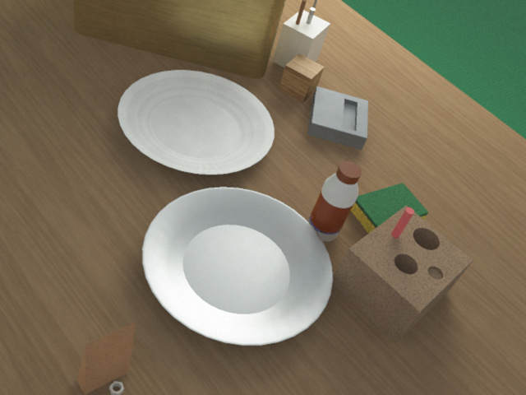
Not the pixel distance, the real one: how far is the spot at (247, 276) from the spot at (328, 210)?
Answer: Roughly 14 cm
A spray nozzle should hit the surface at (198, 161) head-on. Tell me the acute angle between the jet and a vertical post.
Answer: Roughly 19 deg
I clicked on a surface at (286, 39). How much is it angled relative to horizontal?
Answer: Roughly 90 deg
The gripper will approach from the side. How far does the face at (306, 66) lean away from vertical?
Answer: Roughly 90 deg
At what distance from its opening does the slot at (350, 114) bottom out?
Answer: Roughly 1 cm
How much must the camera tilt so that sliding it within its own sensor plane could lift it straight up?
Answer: Roughly 45 deg
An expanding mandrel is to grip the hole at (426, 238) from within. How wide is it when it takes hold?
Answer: Roughly 4 cm
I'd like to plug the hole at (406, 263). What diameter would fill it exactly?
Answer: Roughly 3 cm
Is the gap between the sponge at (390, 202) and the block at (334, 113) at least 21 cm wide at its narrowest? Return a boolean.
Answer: False
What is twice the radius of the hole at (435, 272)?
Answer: Roughly 2 cm
